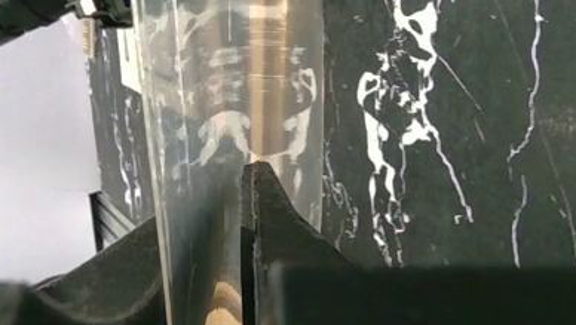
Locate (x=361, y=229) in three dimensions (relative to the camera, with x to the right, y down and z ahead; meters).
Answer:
(0.040, 0.036, 0.359)

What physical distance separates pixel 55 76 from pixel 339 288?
0.839m

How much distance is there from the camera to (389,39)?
30.6 cm

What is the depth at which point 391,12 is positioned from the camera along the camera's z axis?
0.301 m

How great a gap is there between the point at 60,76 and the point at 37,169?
0.418 ft

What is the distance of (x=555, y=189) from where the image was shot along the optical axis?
24.6 cm

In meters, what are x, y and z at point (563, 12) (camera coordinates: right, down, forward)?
(0.096, -0.053, 0.225)

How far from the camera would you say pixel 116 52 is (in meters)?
0.685

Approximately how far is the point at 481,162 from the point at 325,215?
0.132m

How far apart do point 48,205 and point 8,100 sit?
0.504 ft

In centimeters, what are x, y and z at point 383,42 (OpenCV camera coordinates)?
(4.6, -5.8, 31.0)

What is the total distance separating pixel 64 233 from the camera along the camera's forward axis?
87.9 centimetres

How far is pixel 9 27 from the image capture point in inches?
14.60

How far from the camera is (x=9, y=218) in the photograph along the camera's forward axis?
0.834 m

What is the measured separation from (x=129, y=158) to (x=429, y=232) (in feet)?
1.558

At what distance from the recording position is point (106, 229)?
886 mm

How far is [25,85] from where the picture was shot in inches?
31.29
